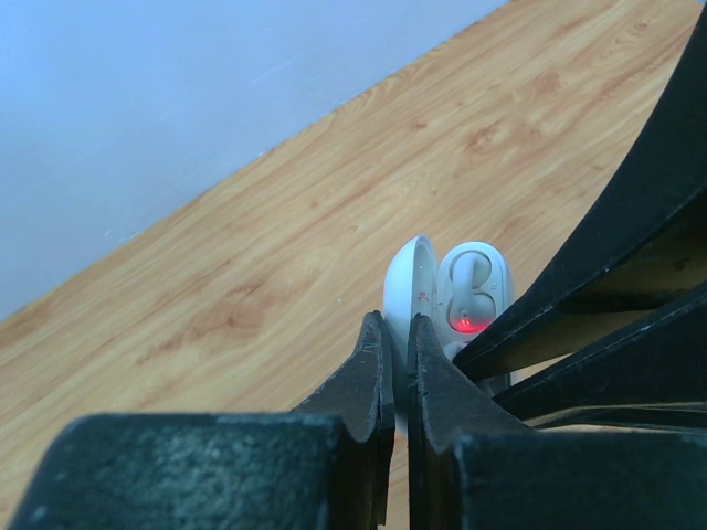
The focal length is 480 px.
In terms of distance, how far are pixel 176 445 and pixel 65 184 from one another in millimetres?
480

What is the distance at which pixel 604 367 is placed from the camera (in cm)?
8.6

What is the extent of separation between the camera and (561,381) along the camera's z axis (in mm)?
97

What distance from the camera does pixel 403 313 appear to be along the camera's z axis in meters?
0.140

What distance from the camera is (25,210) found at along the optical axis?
440 mm

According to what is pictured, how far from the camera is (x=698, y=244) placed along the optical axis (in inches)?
2.90

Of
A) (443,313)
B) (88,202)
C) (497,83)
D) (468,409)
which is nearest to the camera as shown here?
(468,409)

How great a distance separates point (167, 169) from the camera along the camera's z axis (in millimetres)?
492

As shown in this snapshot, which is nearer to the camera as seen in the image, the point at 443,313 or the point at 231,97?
the point at 443,313

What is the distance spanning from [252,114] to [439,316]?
0.417 m

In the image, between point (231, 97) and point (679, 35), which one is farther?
point (679, 35)

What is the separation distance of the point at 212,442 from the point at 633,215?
0.256ft

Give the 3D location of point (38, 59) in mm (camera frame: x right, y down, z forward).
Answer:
(-225, -149, 371)

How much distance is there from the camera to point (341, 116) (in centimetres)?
55.8

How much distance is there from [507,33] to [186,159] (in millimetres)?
413

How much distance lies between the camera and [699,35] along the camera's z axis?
6.3 cm

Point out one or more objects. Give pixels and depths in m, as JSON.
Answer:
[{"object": "open white charging case", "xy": [412, 282], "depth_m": 0.142}]

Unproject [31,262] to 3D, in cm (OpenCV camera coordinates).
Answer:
(-29.6, -0.2, 47.5)
